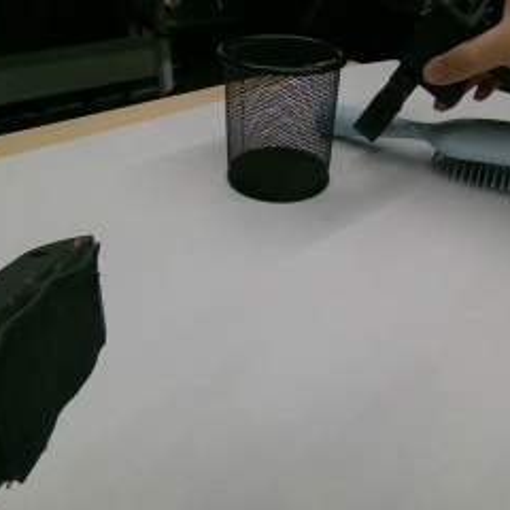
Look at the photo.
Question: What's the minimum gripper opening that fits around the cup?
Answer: Around 7.5 cm

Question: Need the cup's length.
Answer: Around 12.6 cm

